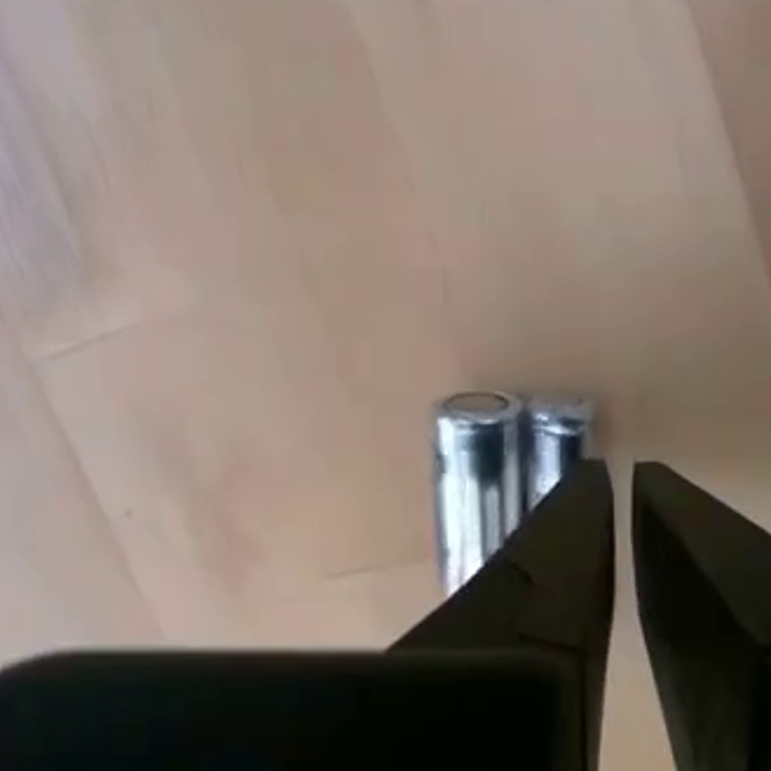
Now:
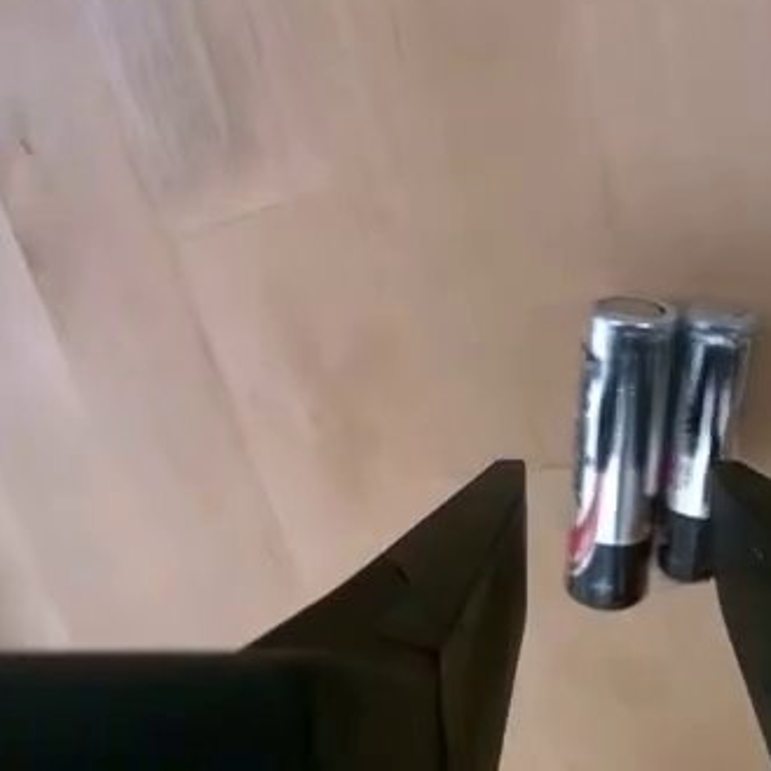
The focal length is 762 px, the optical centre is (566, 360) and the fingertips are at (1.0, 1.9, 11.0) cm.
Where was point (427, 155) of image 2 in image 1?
[275, 271]
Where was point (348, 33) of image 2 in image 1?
[190, 158]
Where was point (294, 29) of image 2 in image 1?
[137, 155]
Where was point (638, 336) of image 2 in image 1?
[483, 432]
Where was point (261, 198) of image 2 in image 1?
[118, 318]
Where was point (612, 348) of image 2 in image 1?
[459, 445]
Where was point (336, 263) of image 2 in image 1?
[197, 377]
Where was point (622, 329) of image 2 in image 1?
[466, 426]
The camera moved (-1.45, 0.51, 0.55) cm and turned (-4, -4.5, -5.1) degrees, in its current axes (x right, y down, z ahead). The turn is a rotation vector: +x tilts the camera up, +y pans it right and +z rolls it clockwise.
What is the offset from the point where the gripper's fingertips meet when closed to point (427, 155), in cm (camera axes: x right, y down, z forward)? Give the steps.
Same point in image 1: (275, 271)
Lens distortion: small
With the camera's turn undone = (275, 271) rotated by (4, 4.5, 5.1) degrees = (350, 197)
Disparity in x = 350 - 427 = -77 px
Pixels from centre = 350 - 566 = -216 px
Depth = (focal length * move right - pixels from centre * move ahead) / disparity = (762 * (-1.45) - (-216) * 0.55) / (-77) = (-1104.9 - (-118.8)) / (-77) = -986.1 / (-77) = 12.8 cm
Right of the camera = (x - centre x) * depth / focal length = (427 - 566) * 12.8 / 762 = -2.3 cm
Down from the camera = (y - centre y) * depth / focal length = (155 - 360) * 12.8 / 762 = -3.4 cm
From the fingertips = (right, down, depth) - fingertips = (-2.3, -3.4, 12.8) - (1.0, 1.9, 11.0) = (-3.3, -5.3, 1.8) cm
Between the fingers? no
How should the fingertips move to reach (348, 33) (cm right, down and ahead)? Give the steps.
Same point in image 1: (190, 158)
Lens distortion: small
With the camera's turn undone = (190, 158) rotated by (4, 4.5, 5.1) degrees = (276, 78)
Disparity in x = 276 - 348 = -72 px
Pixels from centre = 276 - 566 = -290 px
Depth = (focal length * move right - pixels from centre * move ahead) / disparity = (762 * (-1.45) - (-290) * 0.55) / (-72) = (-1104.9 - (-159.5)) / (-72) = -945.4 / (-72) = 13.1 cm
Right of the camera = (x - centre x) * depth / focal length = (348 - 566) * 13.1 / 762 = -3.7 cm
Down from the camera = (y - centre y) * depth / focal length = (33 - 360) * 13.1 / 762 = -5.6 cm
From the fingertips = (right, down, depth) - fingertips = (-3.7, -5.6, 13.1) - (1.0, 1.9, 11.0) = (-4.7, -7.5, 2.1) cm
Between the fingers? no
